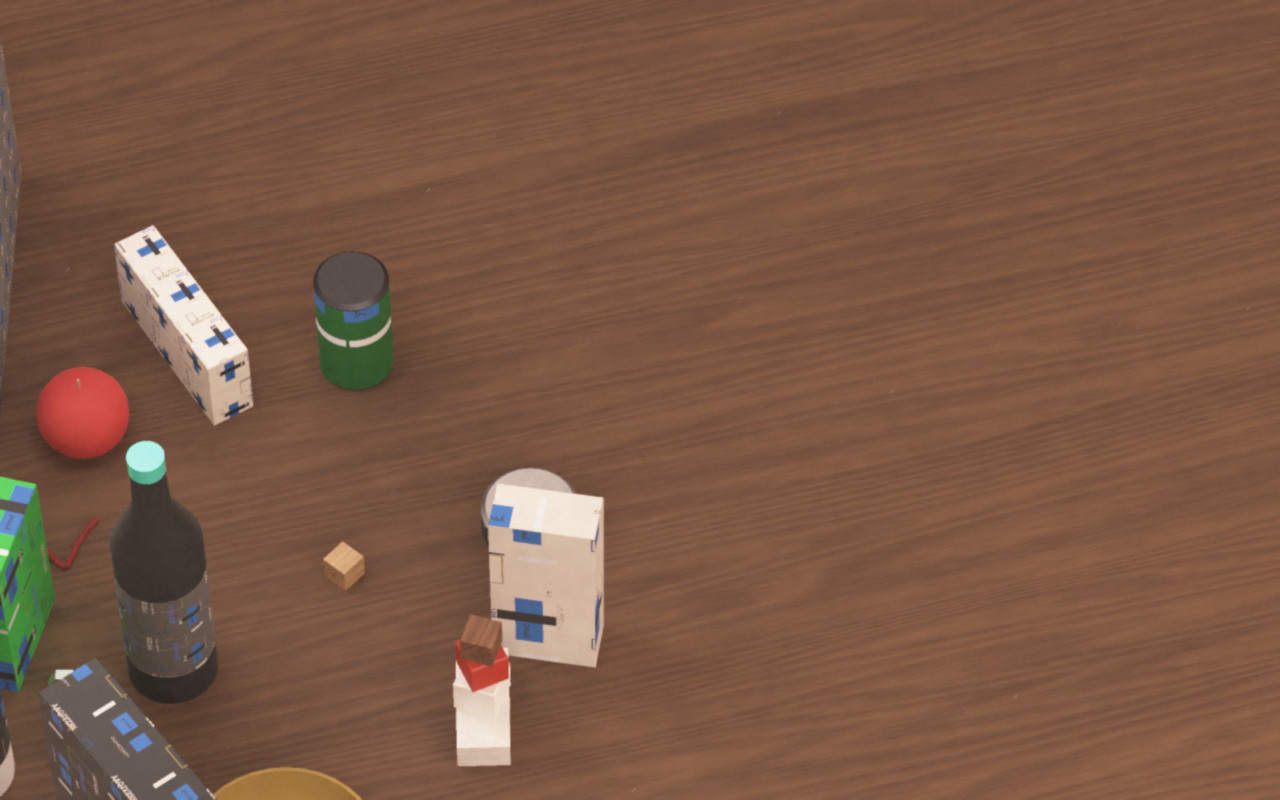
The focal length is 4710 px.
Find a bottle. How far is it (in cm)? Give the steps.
Pixel: (162, 586)
Endpoints: (115, 578), (206, 566)
Span in the image = sqrt((206 - 115)^2 + (578 - 566)^2) = 92 px
Physical span: about 7.5 cm
Distance from the camera = focal length * physical span / span in the image = 4710 * 7.5 / 92 = 384.0 cm
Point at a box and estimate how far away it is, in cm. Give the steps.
Pixel: (547, 573)
Endpoints: (490, 575), (602, 575)
Span in the image = 602 - 490 = 112 px
Physical span: about 9.6 cm
Distance from the camera = focal length * physical span / span in the image = 4710 * 9.6 / 112 = 403.7 cm
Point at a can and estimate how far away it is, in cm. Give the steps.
Pixel: (353, 320)
Endpoints: (316, 322), (391, 318)
Span in the image = sqrt((391 - 316)^2 + (322 - 318)^2) = 75 px
Physical span: about 6.5 cm
Distance from the camera = focal length * physical span / span in the image = 4710 * 6.5 / 75 = 408.2 cm
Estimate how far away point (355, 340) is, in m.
4.10
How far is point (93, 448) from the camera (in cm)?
407.9
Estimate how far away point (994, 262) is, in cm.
425.5
